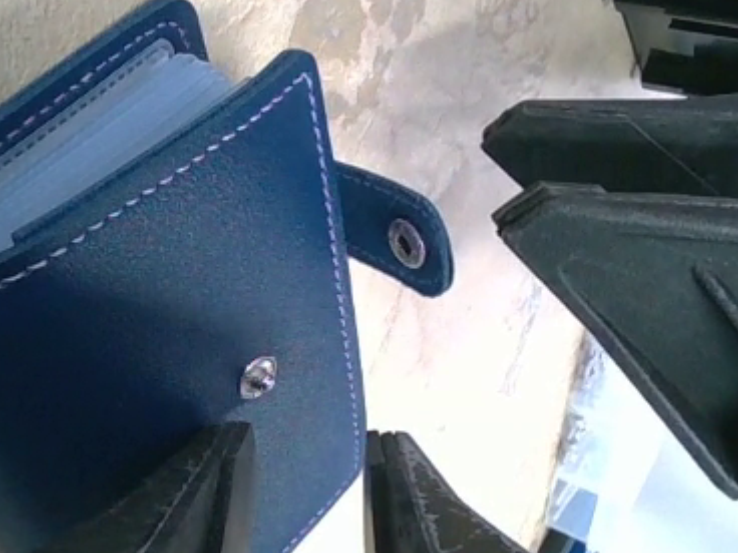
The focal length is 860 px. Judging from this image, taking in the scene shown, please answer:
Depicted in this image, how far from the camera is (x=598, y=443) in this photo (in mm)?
539

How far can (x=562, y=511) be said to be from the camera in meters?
0.573

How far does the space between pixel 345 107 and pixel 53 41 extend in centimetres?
8.7

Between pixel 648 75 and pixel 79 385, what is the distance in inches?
14.70

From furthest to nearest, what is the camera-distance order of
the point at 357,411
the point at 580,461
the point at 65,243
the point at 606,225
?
the point at 580,461 → the point at 357,411 → the point at 606,225 → the point at 65,243

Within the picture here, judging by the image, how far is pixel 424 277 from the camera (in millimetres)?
160

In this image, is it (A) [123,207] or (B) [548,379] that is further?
(B) [548,379]

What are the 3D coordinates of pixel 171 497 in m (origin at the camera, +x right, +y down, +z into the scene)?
(-0.024, 0.027, 0.103)

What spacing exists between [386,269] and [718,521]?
73.5 centimetres

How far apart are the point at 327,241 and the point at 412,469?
0.048 metres

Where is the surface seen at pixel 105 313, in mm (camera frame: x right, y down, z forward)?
(-36, 5, 115)

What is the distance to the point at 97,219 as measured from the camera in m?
0.107

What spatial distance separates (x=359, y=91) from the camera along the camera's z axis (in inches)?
8.05

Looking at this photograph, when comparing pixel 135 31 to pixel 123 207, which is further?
pixel 135 31

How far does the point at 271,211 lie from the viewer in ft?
0.441

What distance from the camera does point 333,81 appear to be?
0.632 ft

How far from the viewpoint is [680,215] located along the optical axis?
0.516ft

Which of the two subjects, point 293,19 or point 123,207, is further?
point 293,19

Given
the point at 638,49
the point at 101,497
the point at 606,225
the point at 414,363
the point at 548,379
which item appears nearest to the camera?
the point at 101,497

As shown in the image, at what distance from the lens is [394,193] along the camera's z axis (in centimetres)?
15.4

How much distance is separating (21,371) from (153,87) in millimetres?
48

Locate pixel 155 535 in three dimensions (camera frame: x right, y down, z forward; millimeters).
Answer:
(-23, 28, 91)
